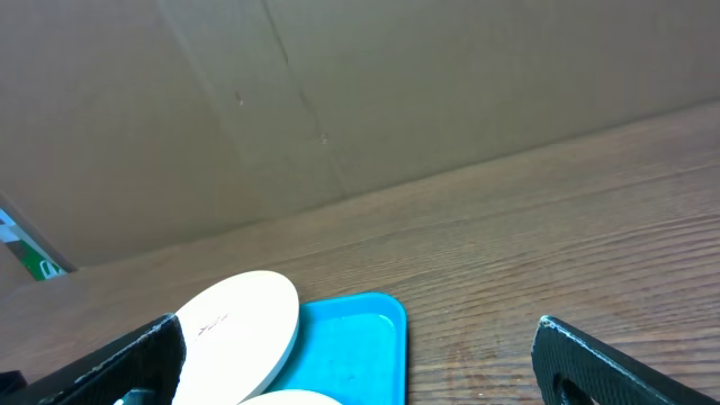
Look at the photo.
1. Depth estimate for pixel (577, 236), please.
36.8 centimeters, roughly.
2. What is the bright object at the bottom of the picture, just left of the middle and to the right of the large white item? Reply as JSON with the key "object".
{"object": "blue tray"}
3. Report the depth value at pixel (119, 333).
Roughly 51.9 centimeters.
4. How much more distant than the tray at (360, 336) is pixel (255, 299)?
That's about 7.5 centimeters.
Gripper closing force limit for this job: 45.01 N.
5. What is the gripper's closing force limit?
45.01 N
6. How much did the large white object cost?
Can't tell from the photo.
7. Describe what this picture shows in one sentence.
A robot gripper's two dark fingers are over a wooden surface with a blue tray and white rounded objects on it, in front of a plain brownish-grey panel.
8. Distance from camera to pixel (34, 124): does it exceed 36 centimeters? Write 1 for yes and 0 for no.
1
